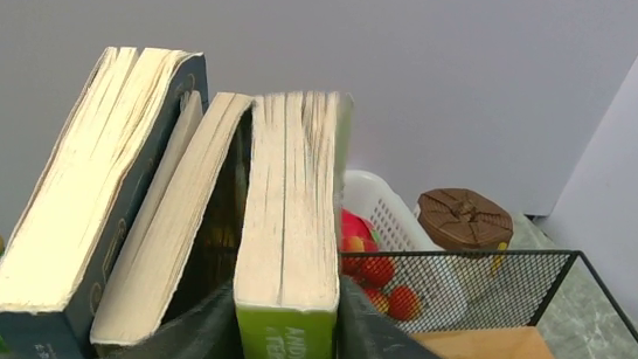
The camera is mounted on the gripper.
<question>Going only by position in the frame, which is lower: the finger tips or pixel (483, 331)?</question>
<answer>Pixel (483, 331).</answer>
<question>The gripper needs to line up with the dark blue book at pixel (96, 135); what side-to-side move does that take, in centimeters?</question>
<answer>Left 6.0 centimeters.</answer>
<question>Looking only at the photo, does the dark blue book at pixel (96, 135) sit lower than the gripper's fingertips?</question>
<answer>No.</answer>
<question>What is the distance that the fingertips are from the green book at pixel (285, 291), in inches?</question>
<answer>1.4 inches.</answer>
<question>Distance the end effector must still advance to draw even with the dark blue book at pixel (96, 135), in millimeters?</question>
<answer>28 millimeters.</answer>
